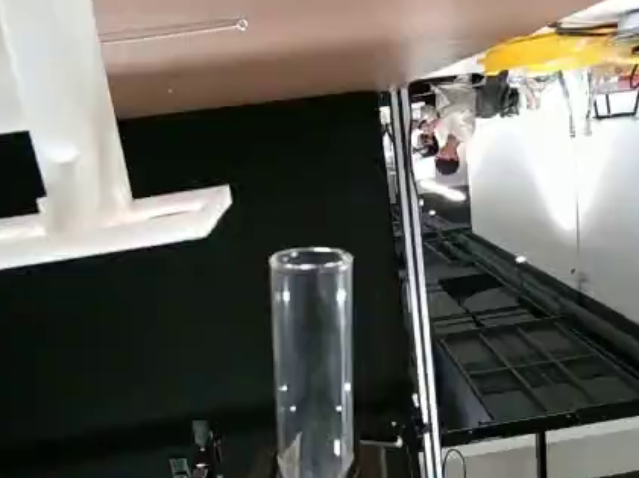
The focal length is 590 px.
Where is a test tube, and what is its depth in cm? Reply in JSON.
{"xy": [308, 276], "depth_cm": 12.8}
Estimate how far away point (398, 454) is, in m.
1.558
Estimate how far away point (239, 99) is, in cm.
114.0
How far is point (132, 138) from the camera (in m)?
1.321
